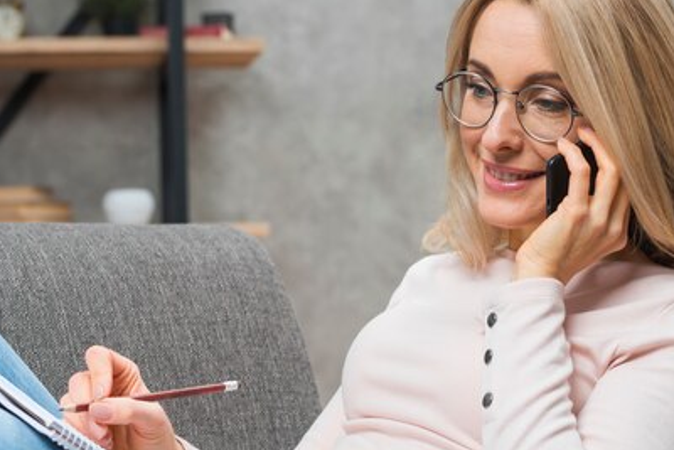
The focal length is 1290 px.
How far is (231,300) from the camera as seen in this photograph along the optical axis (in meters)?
1.70

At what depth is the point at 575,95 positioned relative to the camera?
48.1 inches

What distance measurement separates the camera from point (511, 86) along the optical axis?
4.17 ft

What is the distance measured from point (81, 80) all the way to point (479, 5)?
90.0 inches

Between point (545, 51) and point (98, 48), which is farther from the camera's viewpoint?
point (98, 48)

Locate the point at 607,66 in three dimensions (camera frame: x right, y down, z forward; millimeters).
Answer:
(251, -147, 1211)

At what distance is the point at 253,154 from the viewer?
3.58 m

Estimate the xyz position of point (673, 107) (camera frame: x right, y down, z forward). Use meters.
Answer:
(0.32, -0.11, 1.24)

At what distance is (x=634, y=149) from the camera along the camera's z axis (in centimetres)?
122

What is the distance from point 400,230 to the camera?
3.65 metres

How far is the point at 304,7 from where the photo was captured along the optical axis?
3599 millimetres

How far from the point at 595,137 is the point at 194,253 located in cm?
67

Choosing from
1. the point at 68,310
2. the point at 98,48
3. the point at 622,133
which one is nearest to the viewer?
the point at 622,133

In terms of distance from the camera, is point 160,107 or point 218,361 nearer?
point 218,361

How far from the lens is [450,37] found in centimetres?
141

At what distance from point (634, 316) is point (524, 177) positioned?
181 millimetres

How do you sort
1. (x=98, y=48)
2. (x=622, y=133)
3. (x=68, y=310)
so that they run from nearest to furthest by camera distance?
(x=622, y=133) → (x=68, y=310) → (x=98, y=48)

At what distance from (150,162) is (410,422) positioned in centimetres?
233

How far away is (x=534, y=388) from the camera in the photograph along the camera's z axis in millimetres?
1120

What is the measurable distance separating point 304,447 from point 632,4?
0.59 m

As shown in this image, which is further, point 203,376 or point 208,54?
point 208,54

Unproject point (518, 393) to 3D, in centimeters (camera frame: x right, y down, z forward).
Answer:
(16, 15, 112)

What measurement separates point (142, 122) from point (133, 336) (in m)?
1.97
